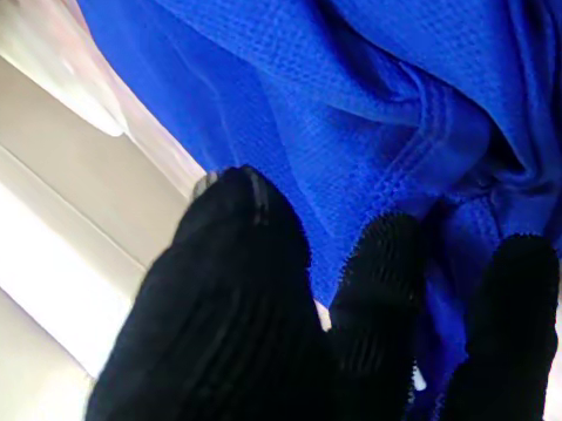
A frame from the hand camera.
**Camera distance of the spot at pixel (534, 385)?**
About 11.4 cm

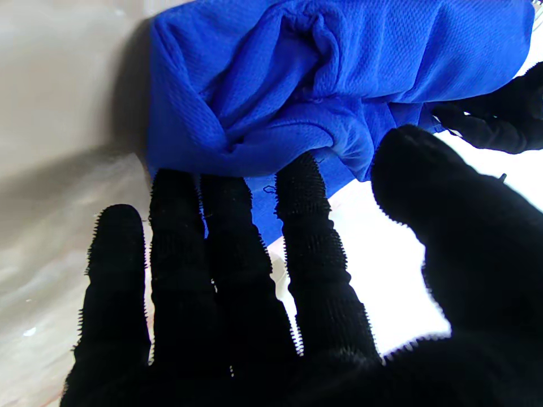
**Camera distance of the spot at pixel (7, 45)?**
About 7.0 cm

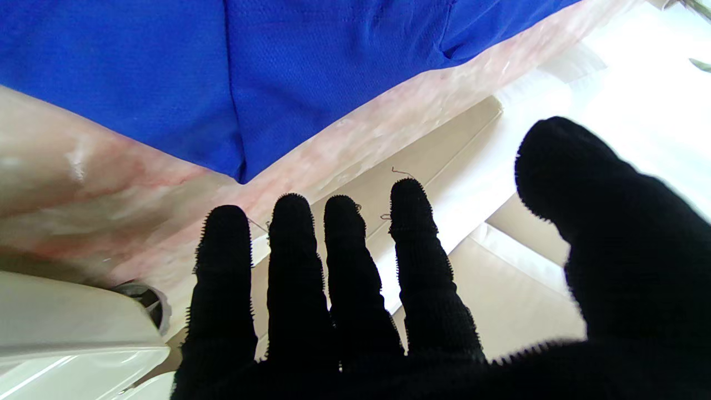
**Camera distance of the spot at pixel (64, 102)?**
About 11.3 cm

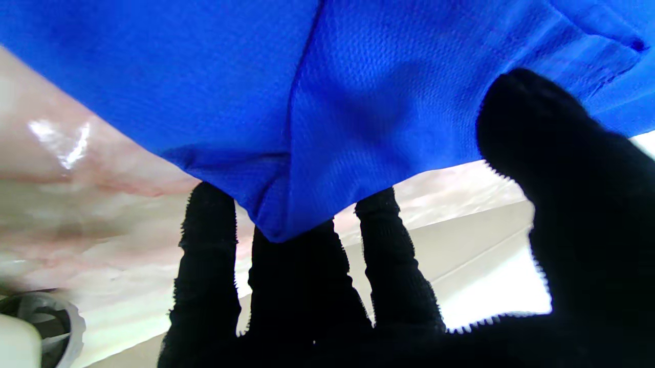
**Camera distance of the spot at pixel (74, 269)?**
About 15.2 cm

